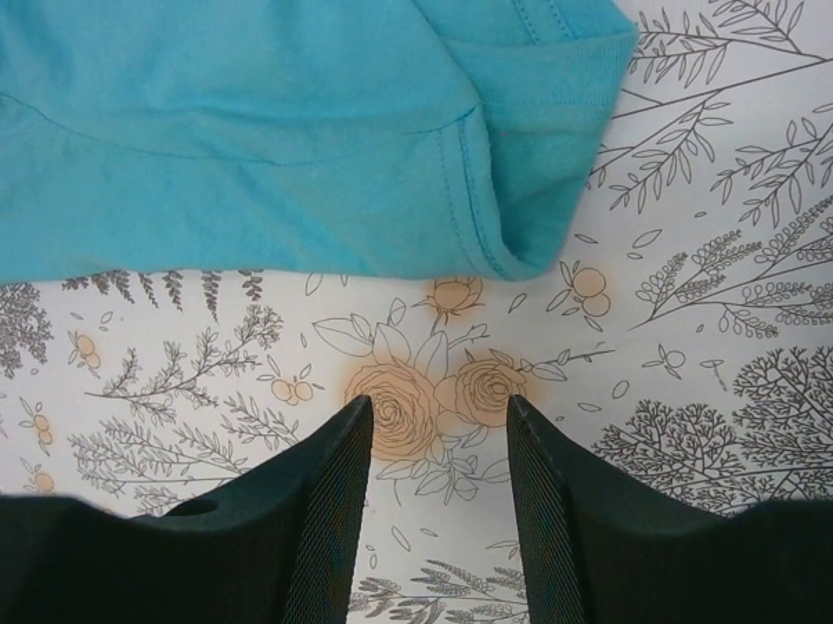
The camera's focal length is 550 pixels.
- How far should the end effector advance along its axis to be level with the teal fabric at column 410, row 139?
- 2.8 in
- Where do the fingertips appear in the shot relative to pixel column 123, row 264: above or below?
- below
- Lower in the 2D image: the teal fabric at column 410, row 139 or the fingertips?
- the fingertips
